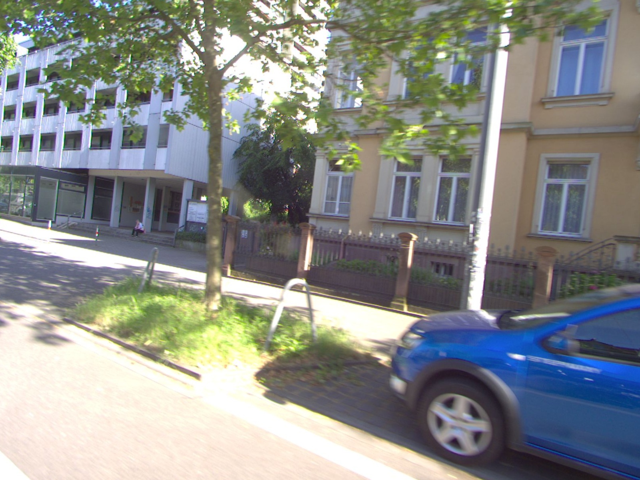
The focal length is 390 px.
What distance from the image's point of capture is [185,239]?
2250 cm

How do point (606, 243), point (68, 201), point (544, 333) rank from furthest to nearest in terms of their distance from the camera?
point (68, 201), point (606, 243), point (544, 333)

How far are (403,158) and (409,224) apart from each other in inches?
363

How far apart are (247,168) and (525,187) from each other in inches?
718

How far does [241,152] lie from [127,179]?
1021cm

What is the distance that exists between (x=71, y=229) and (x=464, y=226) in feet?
92.8

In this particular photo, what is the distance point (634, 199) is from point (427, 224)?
5.41m

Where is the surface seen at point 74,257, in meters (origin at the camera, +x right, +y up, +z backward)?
(-8.13, -0.57, -13.29)

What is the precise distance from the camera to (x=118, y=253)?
678 inches

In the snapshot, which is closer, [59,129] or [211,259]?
[211,259]

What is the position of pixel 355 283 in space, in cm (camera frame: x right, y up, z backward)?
(97, -115, -1079)

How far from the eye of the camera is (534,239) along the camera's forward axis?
11.5 metres

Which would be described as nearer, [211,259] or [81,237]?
[211,259]

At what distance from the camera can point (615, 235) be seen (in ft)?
34.2

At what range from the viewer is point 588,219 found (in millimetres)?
10753

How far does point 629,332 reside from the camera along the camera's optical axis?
362cm

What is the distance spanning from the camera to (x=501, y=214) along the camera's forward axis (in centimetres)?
1134

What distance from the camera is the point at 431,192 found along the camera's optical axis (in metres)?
12.5

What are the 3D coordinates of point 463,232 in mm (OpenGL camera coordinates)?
(4368, 213, -11885)

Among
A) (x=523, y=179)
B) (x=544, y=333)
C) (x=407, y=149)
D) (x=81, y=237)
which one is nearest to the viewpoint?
(x=544, y=333)

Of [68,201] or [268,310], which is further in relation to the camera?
[68,201]

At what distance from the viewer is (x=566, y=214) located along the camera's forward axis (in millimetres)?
11431

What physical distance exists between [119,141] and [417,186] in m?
22.4
